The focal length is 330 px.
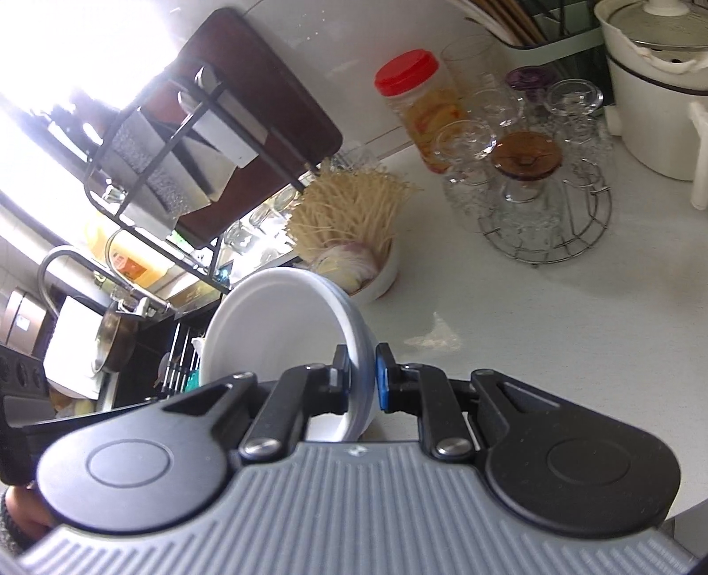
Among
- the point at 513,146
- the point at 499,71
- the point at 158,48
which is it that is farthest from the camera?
the point at 158,48

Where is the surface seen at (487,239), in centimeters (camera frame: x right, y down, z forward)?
(15.0, -3.8, 36.2)

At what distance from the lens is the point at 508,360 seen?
0.28 meters

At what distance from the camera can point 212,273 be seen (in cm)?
58.6

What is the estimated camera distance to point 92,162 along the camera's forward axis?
347 mm

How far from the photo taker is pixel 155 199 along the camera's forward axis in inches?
16.81

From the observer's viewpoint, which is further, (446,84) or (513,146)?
(446,84)

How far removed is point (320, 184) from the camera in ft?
1.26

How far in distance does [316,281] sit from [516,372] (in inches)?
8.96

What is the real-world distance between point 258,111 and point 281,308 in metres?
0.35

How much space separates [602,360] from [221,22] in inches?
23.77

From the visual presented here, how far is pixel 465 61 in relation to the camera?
351 millimetres

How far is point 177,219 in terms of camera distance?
493mm

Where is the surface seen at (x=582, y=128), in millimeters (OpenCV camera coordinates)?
(214, -137, 239)

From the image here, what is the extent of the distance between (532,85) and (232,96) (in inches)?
14.21

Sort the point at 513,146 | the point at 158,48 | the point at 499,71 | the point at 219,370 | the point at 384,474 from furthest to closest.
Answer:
the point at 158,48 → the point at 499,71 → the point at 513,146 → the point at 219,370 → the point at 384,474

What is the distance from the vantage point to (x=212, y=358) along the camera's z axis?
0.581ft

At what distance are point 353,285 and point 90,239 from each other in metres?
0.87

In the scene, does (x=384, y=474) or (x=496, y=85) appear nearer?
(x=384, y=474)

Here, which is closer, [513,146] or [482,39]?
[513,146]

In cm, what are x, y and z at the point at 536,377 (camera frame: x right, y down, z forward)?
(16.3, 9.8, 25.9)

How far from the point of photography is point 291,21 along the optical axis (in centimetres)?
35.9

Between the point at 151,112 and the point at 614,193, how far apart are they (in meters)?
0.58
